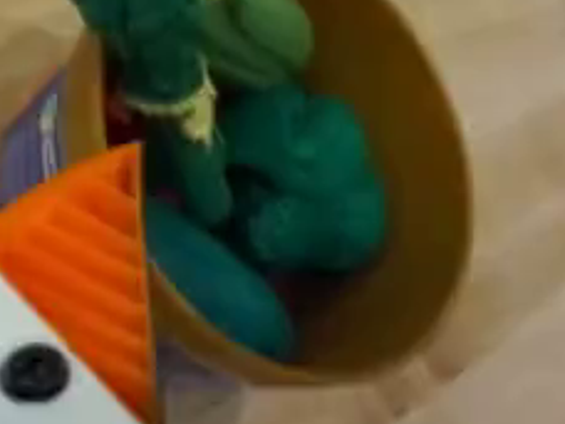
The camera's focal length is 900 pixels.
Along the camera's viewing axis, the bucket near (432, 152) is 30 centimetres out.
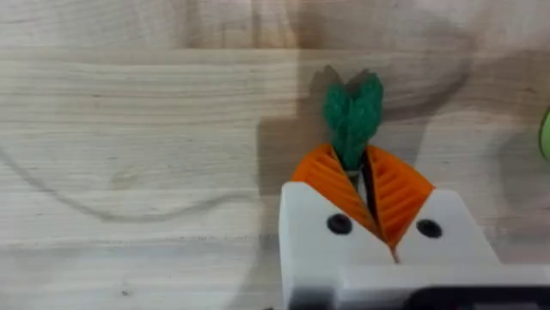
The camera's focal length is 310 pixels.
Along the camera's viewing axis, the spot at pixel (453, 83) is 18 centimetres out.
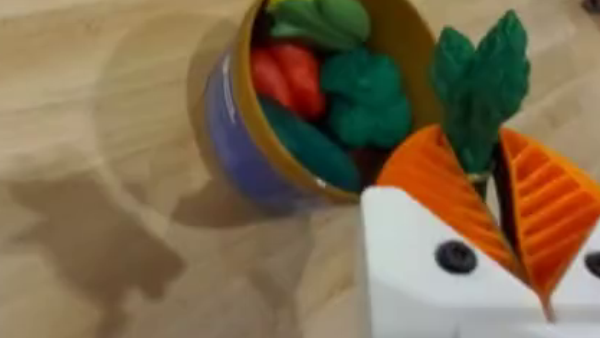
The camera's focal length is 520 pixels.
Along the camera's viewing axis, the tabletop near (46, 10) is 31 centimetres out.
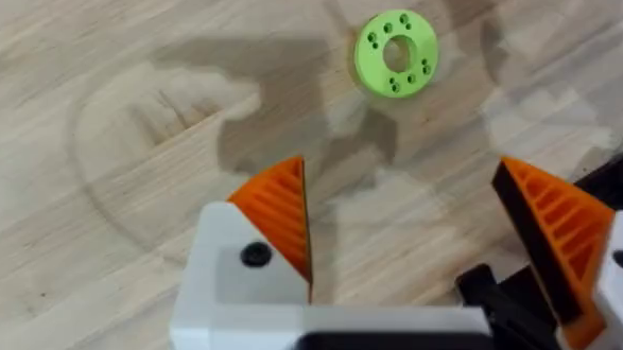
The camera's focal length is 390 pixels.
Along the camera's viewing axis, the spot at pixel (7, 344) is 37 centimetres out.
